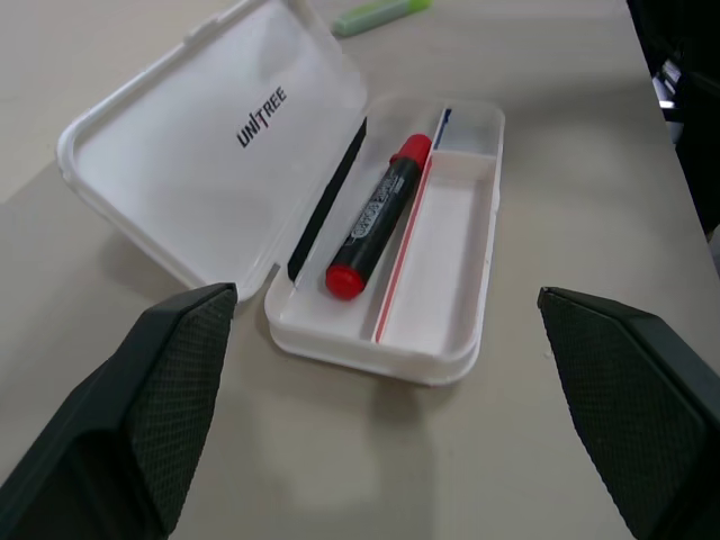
**If you stretched a string from the spot at (102, 118) straight to the spot at (309, 308), how long would it be? A rough figure will do. Use a full sentence.**
The spot at (309, 308) lies at a distance from the spot at (102, 118) of about 11 centimetres.

**Can you see the red marker? (Y/N)**
Y

**Depth comparison between the spot at (668, 348) and the spot at (357, 291): which is farther? Use a full sentence.**
Between the spot at (668, 348) and the spot at (357, 291), the one lying at greater depth is the spot at (357, 291).

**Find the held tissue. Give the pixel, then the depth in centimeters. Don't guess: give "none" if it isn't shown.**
none

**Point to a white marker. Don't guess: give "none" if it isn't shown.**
none

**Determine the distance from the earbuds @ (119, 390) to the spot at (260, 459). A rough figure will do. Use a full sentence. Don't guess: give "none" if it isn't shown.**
none

